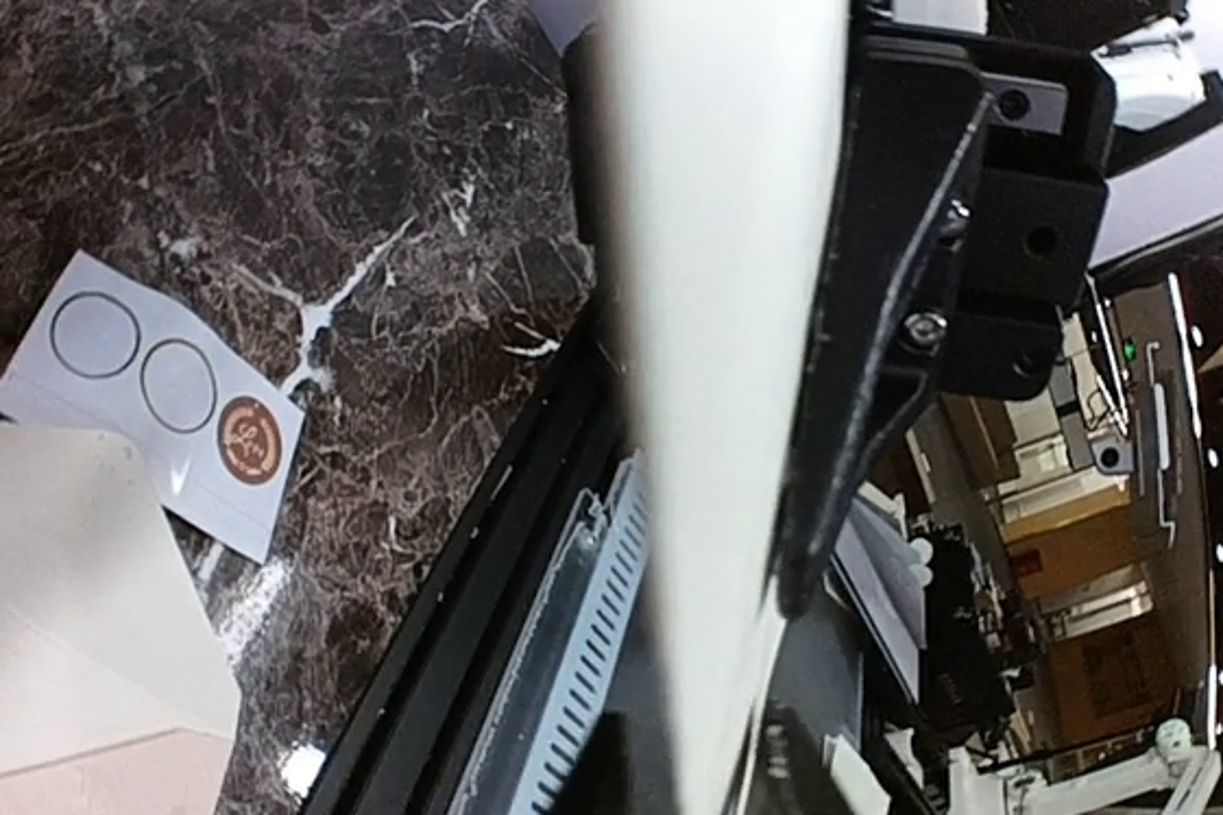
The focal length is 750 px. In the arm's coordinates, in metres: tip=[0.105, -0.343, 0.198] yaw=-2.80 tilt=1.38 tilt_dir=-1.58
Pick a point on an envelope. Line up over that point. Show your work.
Envelope: at (118, 689)
Going straight down, the gripper lands at: (150, 746)
Offset right in the image ≈ -0.015 m
Offset up in the image ≈ 0.013 m
Image right, in the arm's axes = (cos(yaw), sin(yaw)) = (cos(-2.80), sin(-2.80)) = (-0.942, -0.335)
Image up, in the arm's axes = (-sin(yaw), cos(yaw)) = (0.335, -0.942)
Move = offset right × image right + offset up × image up = -0.015 × (-0.942, -0.335) + 0.013 × (0.335, -0.942) = (0.018, -0.007) m
New position = tip + move = (0.105, -0.343) + (0.018, -0.007) = (0.123, -0.350) m
Distance to move = √(0.018² + (-0.007)²) = 0.019 m
Lined up before the move (within 0.02 m)? 0.019 < 0.02, so yes
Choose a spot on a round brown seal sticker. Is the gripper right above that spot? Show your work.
Round brown seal sticker: at (249, 436)
Going straight down, the gripper lands at: (150, 746)
Offset right in the image ≈ -0.001 m
Offset up in the image ≈ 0.117 m
Image right, in the arm's axes = (cos(yaw), sin(yaw)) = (cos(-2.80), sin(-2.80)) = (-0.942, -0.335)
Image up, in the arm's axes = (-sin(yaw), cos(yaw)) = (0.335, -0.942)
Move = offset right × image right + offset up × image up = -0.001 × (-0.942, -0.335) + 0.117 × (0.335, -0.942) = (0.040, -0.110) m
New position = tip + move = (0.105, -0.343) + (0.040, -0.110) = (0.145, -0.453) m
Distance to move = √(0.040² + (-0.110)²) = 0.117 m
Lined up (within 0.02 m)? 0.117 ≥ 0.02, so no
